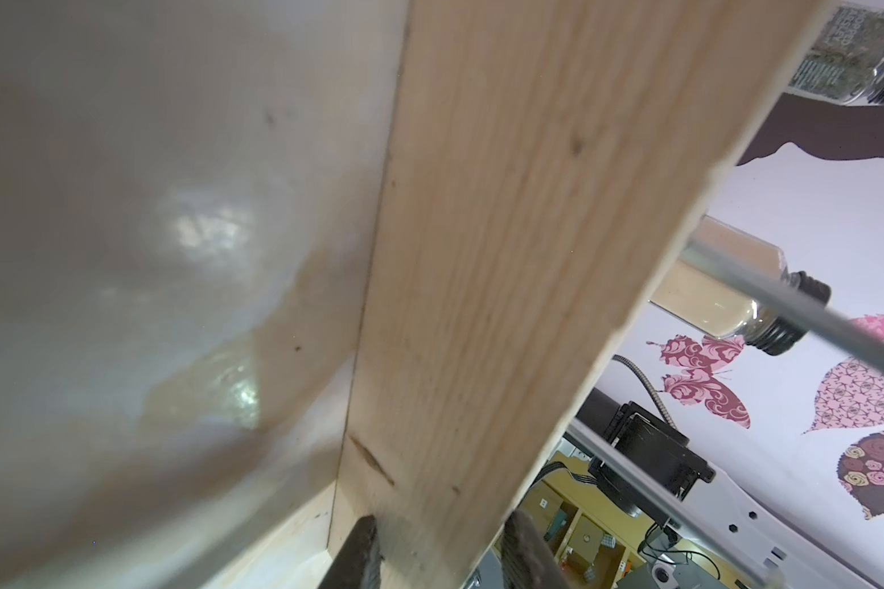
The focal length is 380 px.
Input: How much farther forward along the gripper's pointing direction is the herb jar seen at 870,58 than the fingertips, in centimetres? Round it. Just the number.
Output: 26
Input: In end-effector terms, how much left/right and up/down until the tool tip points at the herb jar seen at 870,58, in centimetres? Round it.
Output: right 31, up 12
